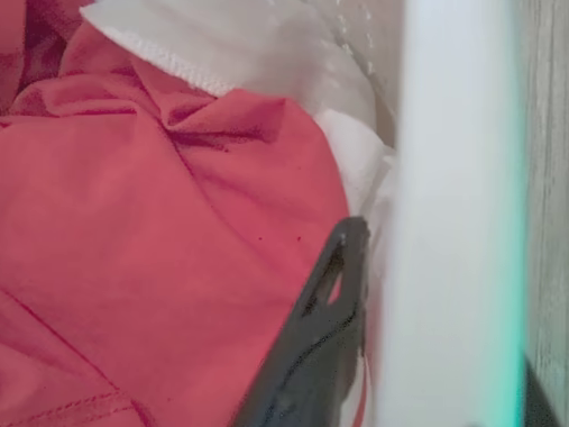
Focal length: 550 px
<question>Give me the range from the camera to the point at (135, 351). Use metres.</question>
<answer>0.178 metres</answer>
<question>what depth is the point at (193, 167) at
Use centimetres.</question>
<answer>18.0 centimetres</answer>
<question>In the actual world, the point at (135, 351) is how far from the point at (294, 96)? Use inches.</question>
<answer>3.5 inches</answer>
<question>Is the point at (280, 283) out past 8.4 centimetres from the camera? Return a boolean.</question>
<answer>true</answer>
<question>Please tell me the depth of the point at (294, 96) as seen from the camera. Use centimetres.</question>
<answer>17.6 centimetres</answer>
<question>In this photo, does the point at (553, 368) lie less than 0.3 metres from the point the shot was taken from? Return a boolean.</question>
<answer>true</answer>
